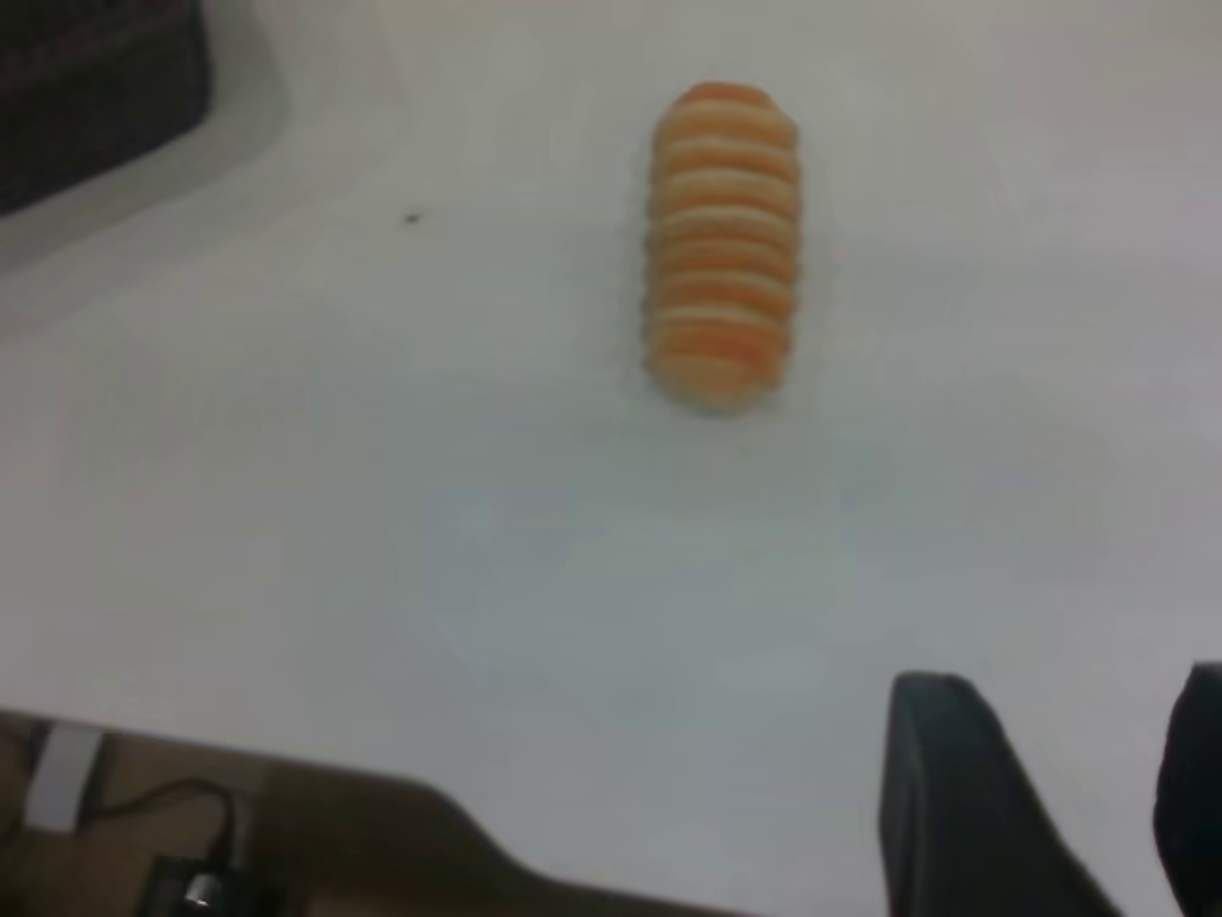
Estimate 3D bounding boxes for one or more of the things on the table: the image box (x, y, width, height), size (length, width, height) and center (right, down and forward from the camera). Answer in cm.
orange striped bread roll: [645, 82, 157, 327], [14.1, 6.0, 4.3], [4.7, -8.5, 47.7] cm

